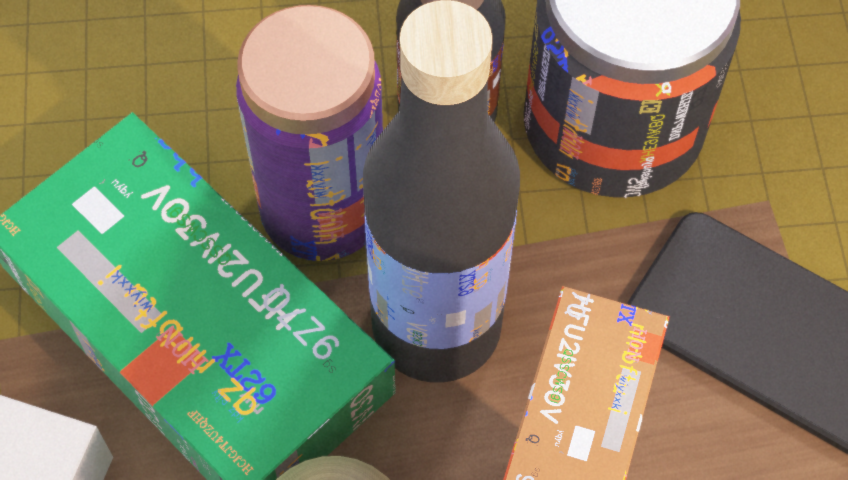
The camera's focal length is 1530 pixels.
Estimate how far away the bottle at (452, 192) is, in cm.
57.3
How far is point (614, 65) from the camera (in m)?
0.64
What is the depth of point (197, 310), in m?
0.66
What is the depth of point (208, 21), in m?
0.78
